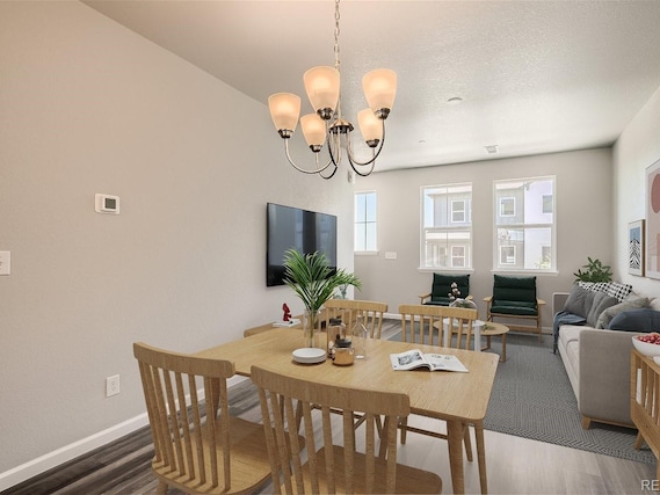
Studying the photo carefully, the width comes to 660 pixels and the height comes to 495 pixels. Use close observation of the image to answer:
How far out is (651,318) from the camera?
2.44m

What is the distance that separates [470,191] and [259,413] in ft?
15.9

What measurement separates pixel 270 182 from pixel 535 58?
255 cm

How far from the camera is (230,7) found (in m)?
2.27

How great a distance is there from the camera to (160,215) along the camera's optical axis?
2758 mm

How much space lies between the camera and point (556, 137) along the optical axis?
4.69m

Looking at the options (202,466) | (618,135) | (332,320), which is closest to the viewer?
(202,466)

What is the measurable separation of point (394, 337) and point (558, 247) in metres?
2.83

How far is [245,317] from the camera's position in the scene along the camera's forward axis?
3562 mm

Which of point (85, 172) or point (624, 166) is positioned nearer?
point (85, 172)

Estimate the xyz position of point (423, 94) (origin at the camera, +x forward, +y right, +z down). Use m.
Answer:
(3.43, 0.88, -1.42)

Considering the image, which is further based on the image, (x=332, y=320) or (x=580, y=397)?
(x=580, y=397)

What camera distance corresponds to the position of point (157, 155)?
2.73 metres

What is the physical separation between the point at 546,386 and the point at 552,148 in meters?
3.54

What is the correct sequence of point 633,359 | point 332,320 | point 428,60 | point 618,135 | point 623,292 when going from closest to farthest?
1. point 332,320
2. point 633,359
3. point 428,60
4. point 623,292
5. point 618,135

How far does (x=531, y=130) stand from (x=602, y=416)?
3.30 meters

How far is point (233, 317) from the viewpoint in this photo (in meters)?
3.43

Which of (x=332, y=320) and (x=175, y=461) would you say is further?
(x=332, y=320)

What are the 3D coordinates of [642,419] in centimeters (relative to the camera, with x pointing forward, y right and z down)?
(207, 179, 99)

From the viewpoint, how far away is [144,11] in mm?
2338

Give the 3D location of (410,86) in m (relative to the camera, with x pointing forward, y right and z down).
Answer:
(3.27, 0.71, -1.43)

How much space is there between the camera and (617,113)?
3.83m

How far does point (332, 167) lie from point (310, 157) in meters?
0.52
